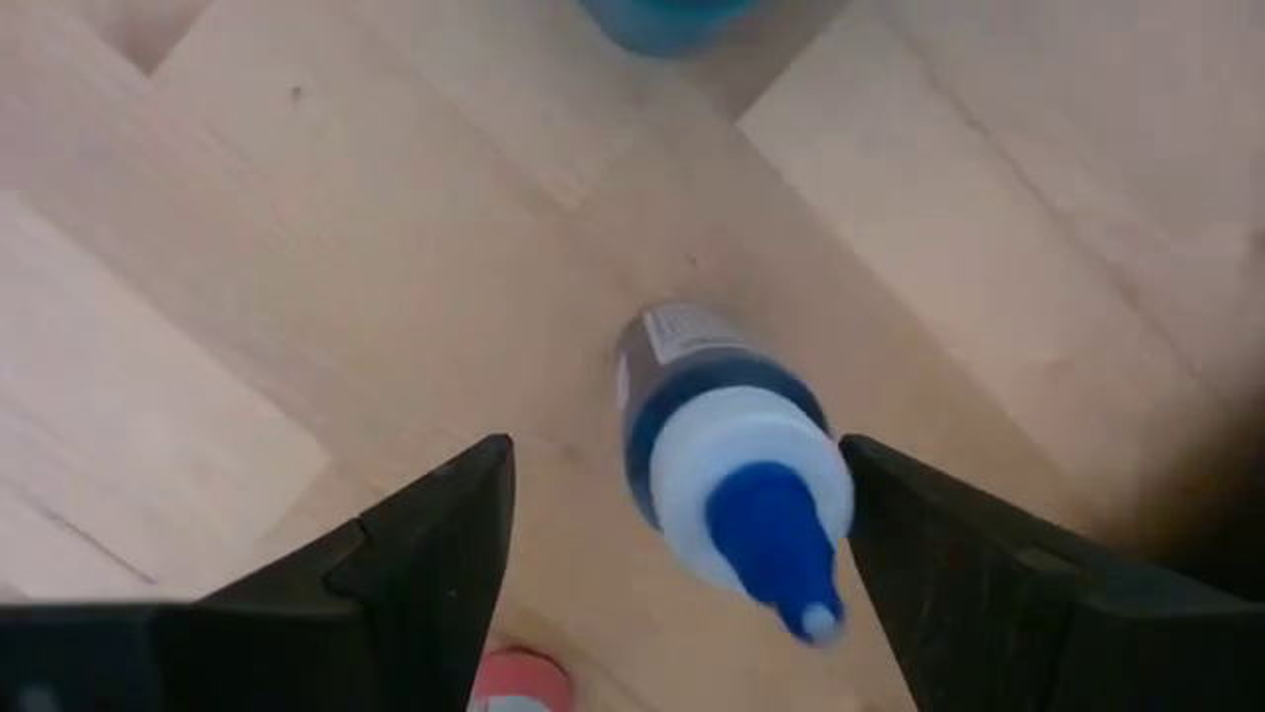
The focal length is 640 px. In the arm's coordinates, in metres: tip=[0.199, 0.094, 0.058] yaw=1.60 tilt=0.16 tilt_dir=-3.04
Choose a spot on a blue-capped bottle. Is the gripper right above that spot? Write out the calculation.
Blue-capped bottle: pixel (726, 459)
Where the gripper would land: (692, 465)
Offset right in the picture: about 0.002 m
Offset up in the picture: about 0.010 m
Picture right, in the arm's axes = (cos(yaw), sin(yaw)) = (cos(1.60), sin(1.60)) = (-0.029, 1.000)
Picture up, in the arm's axes = (-sin(yaw), cos(yaw)) = (-1.000, -0.029)
Move = offset right * picture right + offset up * picture up = 0.002 * (-0.029, 1.000) + 0.010 * (-1.000, -0.029) = (-0.010, 0.002) m
Target = tip + move = (0.199, 0.094) + (-0.010, 0.002) = (0.189, 0.096) m
Length of the move = sqrt((-0.010)^2 + 0.002^2) = 0.010 m
Lined up (within 0.02 m)? 0.010 < 0.02, so yes
